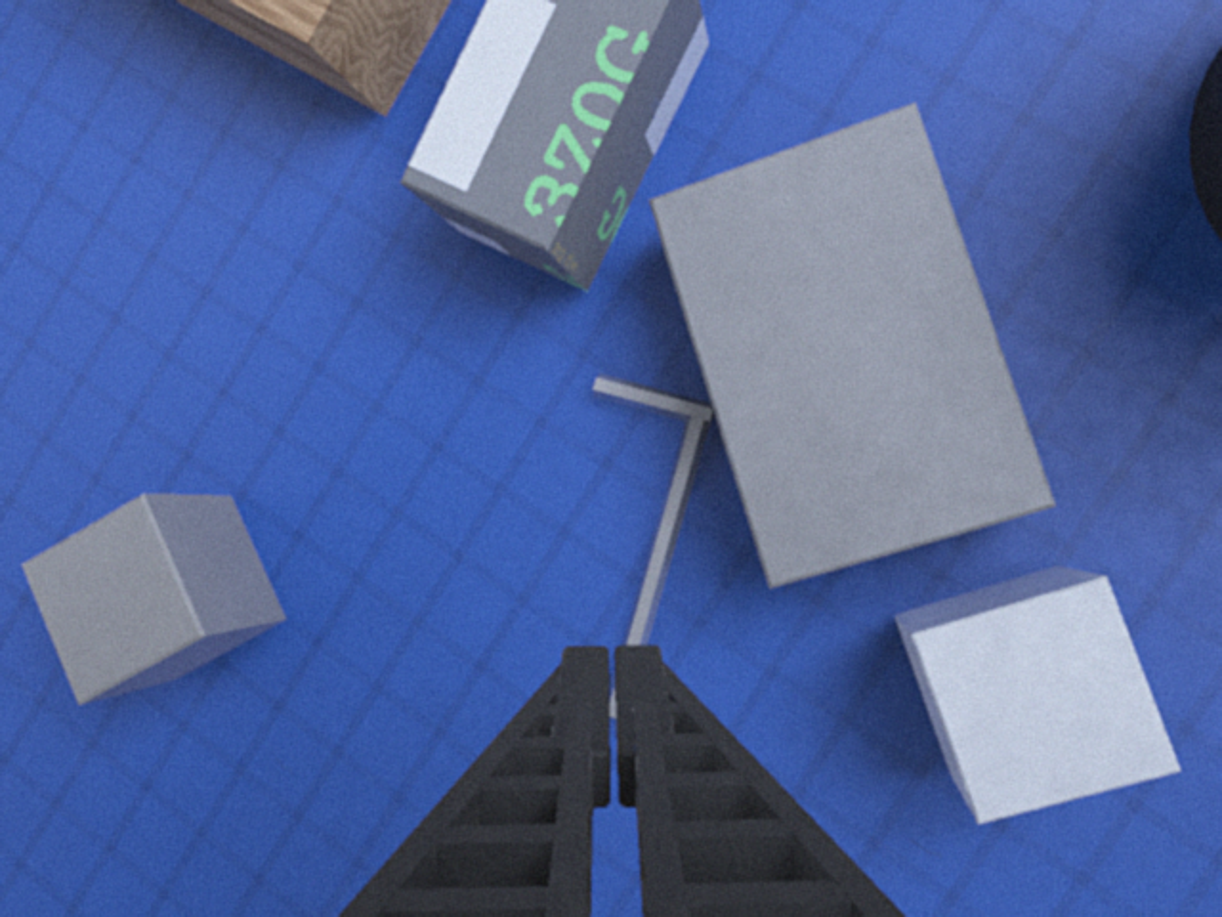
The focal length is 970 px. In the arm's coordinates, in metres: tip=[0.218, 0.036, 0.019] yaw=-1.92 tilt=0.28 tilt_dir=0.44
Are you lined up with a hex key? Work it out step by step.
Hex key: pixel (673, 497)
Spot straight below the gripper: (685, 607)
Offset right in the image ~ -0.002 m
Offset up in the image ~ 0.028 m
Image right, in the arm's axes = (cos(yaw), sin(yaw)) = (cos(-1.92), sin(-1.92)) = (-0.342, -0.940)
Image up, in the arm's axes = (-sin(yaw), cos(yaw)) = (0.940, -0.342)
Move = offset right * image right + offset up * image up = -0.002 * (-0.342, -0.940) + 0.028 * (0.940, -0.342) = (0.027, -0.008) m
Goal = tip + move = (0.218, 0.036) + (0.027, -0.008) = (0.245, 0.028) m
Length of the move = sqrt(0.027**2 + (-0.008)**2) = 0.028 m
Lined up (within 0.02 m)? 0.028 >= 0.02, so no
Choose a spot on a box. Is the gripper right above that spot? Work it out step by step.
Box: pixel (848, 350)
Spot straight below the gripper: (685, 607)
Offset right in the image ~ 0.041 m
Offset up in the image ~ 0.059 m
Image right, in the arm's axes = (cos(yaw), sin(yaw)) = (cos(-1.92), sin(-1.92)) = (-0.342, -0.940)
Image up, in the arm's axes = (-sin(yaw), cos(yaw)) = (0.940, -0.342)
Move = offset right * image right + offset up * image up = 0.041 * (-0.342, -0.940) + 0.059 * (0.940, -0.342) = (0.041, -0.059) m
Goal = tip + move = (0.218, 0.036) + (0.041, -0.059) = (0.259, -0.023) m
Length of the move = sqrt(0.041**2 + (-0.059)**2) = 0.072 m
Lined up (within 0.02 m)? 0.072 >= 0.02, so no
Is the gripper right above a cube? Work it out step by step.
Cube: pixel (1035, 692)
Spot straight below the gripper: (685, 607)
Offset right in the image ~ 0.075 m
Offset up in the image ~ -0.013 m
Image right, in the arm's axes = (cos(yaw), sin(yaw)) = (cos(-1.92), sin(-1.92)) = (-0.342, -0.940)
Image up, in the arm's axes = (-sin(yaw), cos(yaw)) = (0.940, -0.342)
Move = offset right * image right + offset up * image up = 0.075 * (-0.342, -0.940) + (-0.013) * (0.940, -0.342) = (-0.038, -0.066) m
Goal = tip + move = (0.218, 0.036) + (-0.038, -0.066) = (0.180, -0.030) m
Length of the move = sqrt((-0.038)**2 + (-0.066)**2) = 0.076 m
Lined up (within 0.02 m)? 0.076 >= 0.02, so no
